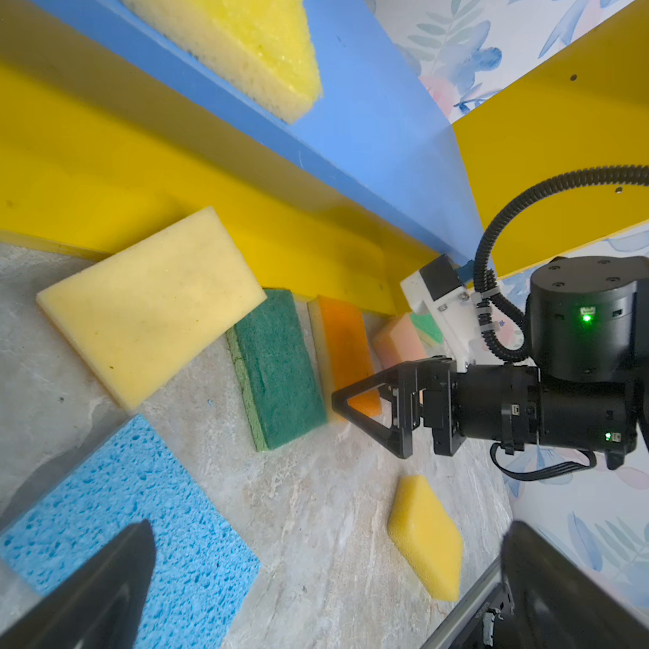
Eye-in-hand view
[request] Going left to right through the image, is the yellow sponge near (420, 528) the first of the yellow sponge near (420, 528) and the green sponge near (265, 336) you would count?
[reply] no
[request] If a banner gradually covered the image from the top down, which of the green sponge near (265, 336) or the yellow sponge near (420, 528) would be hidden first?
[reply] the green sponge
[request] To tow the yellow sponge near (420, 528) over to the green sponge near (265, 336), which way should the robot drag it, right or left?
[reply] left
